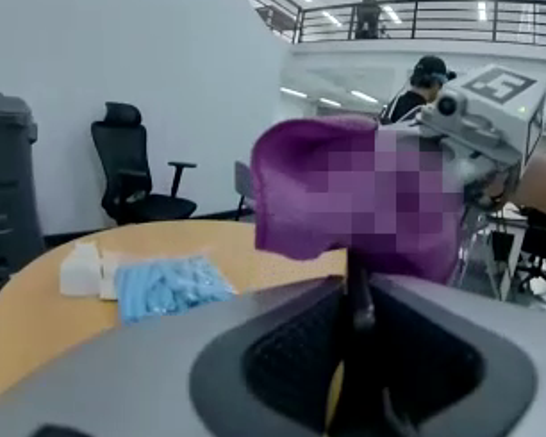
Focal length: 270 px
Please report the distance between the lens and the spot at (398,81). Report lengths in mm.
3528 millimetres
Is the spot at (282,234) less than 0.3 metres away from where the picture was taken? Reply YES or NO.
YES
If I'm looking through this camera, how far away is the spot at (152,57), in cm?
196.2 centimetres
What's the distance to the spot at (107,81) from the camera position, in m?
1.813 metres
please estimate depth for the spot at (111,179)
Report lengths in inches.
71.9 inches
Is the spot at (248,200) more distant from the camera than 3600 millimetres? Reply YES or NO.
NO
